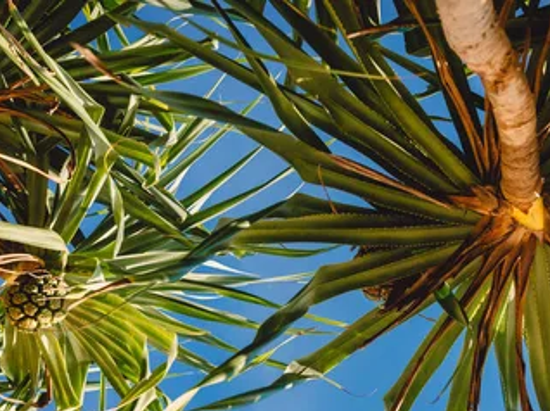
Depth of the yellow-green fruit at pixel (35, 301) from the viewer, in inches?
119.3 inches

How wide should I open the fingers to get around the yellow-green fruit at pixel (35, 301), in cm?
17.5 centimetres

